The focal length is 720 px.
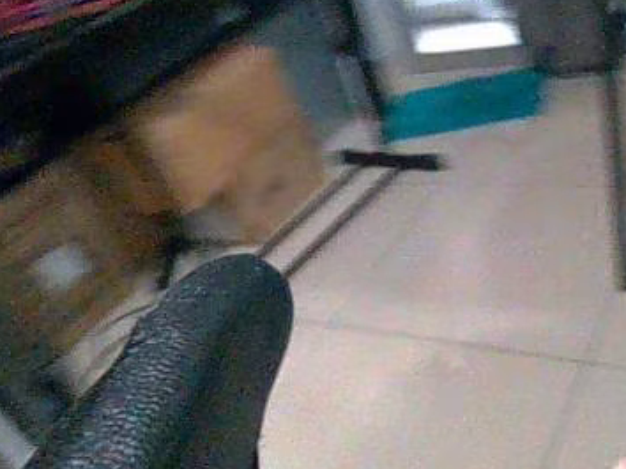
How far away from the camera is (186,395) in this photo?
0.07m

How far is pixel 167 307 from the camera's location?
3.24 inches

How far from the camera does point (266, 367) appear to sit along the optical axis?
0.09 meters

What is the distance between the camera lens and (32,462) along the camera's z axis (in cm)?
6.4
